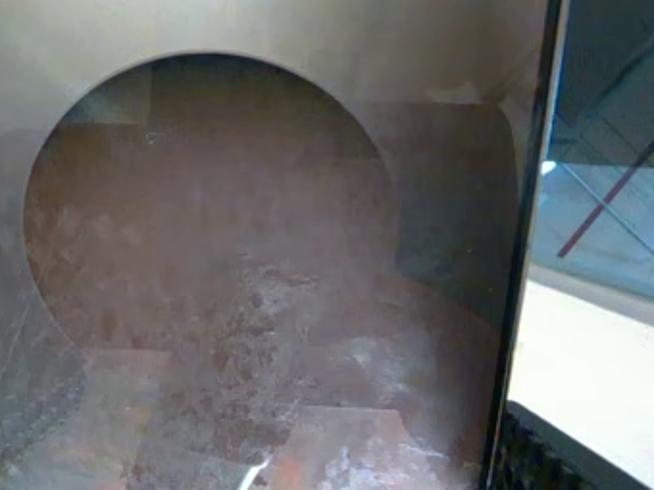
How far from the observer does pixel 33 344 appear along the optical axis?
0.08 metres

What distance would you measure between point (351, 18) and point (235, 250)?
32 millimetres

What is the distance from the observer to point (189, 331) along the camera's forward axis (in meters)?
0.08

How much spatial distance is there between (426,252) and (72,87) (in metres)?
0.05

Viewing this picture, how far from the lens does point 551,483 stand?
3.39 inches

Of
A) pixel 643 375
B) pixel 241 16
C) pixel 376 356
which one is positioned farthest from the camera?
pixel 643 375

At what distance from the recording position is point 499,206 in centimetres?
8.3

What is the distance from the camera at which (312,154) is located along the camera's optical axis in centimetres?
7.7

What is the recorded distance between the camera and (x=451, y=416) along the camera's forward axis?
9.4cm

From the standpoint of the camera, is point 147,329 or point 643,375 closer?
point 147,329

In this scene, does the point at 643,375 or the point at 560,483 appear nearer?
the point at 560,483

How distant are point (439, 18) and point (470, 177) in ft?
0.07

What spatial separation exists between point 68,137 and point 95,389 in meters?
0.04

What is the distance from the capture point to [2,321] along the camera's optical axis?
0.258 ft

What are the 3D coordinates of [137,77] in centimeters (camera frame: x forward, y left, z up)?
(7.0, 2.2, 2.0)

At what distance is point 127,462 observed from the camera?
0.09 m

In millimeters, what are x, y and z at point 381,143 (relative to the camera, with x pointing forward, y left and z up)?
(77, -6, 12)
